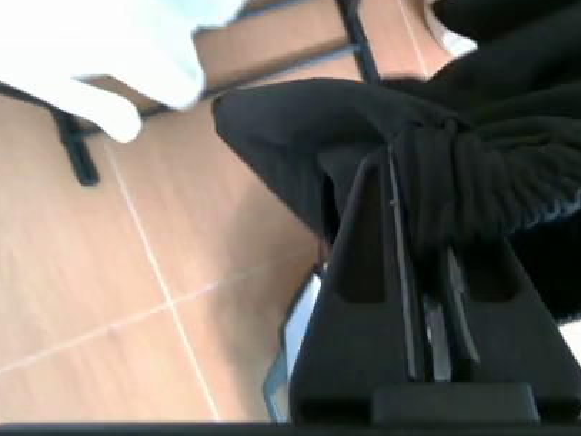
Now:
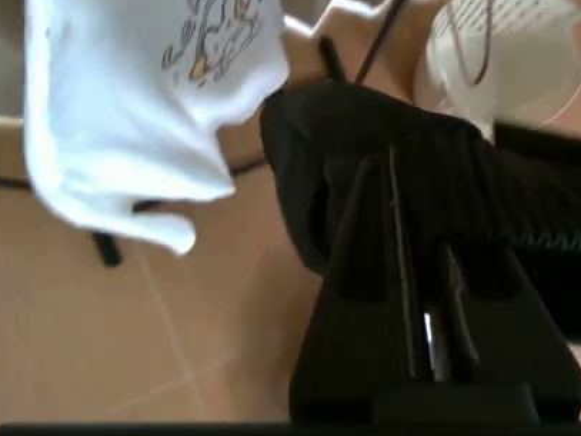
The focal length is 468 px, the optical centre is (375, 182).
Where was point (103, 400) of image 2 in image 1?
[79, 324]
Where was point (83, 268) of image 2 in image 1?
[59, 186]
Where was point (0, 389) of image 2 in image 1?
out of view
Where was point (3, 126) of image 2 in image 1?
out of view
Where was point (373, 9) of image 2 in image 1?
out of view
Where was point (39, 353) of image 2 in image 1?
[11, 272]
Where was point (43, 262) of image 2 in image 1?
[14, 176]
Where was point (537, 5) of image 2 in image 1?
out of view
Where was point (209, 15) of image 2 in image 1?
out of view
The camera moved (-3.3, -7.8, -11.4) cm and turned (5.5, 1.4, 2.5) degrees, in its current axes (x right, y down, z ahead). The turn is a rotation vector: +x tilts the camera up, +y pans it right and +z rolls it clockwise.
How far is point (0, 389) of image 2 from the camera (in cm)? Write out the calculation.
Same point in image 1: out of view, so can't triangulate
Depth by eye ≈ 115.6 cm
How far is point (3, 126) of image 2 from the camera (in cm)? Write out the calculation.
Same point in image 1: out of view, so can't triangulate
Depth by eye ≈ 117.7 cm
